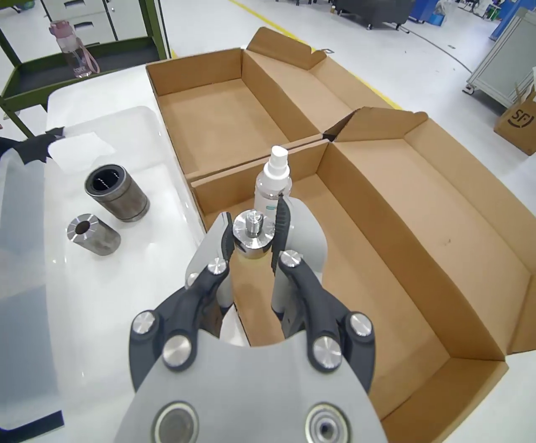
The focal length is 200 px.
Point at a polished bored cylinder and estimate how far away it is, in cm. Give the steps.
Position in the image: (114, 186)
Edge pixels: (104, 207), (132, 179)
Size in pixels = √((132 - 104)² + (207 - 179)²) = 40 px
Actual size ≈ 4.9 cm
Distance = focal length × actual size / size in pixels = 200 × 4.9 / 40 = 24.5 cm
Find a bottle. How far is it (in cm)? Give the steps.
Position in the image: (274, 182)
Edge pixels: (259, 174), (290, 190)
Size in pixels = √((290 - 259)² + (190 - 174)²) = 35 px
Actual size ≈ 3.7 cm
Distance = focal length × actual size / size in pixels = 200 × 3.7 / 35 = 21.1 cm
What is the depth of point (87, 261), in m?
0.262
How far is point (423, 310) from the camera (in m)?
0.239
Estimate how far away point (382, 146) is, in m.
0.329
